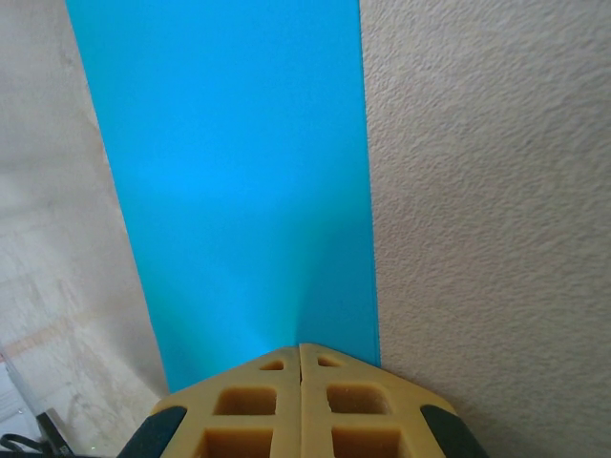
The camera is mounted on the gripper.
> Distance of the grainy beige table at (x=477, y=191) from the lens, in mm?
54 mm.
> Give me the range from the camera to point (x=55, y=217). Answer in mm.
190 mm.
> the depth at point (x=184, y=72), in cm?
8.8 cm.
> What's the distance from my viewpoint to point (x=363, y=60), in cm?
5.9 cm.
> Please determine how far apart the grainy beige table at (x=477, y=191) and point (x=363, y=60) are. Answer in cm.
2.7 cm.
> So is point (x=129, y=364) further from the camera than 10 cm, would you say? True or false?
True.
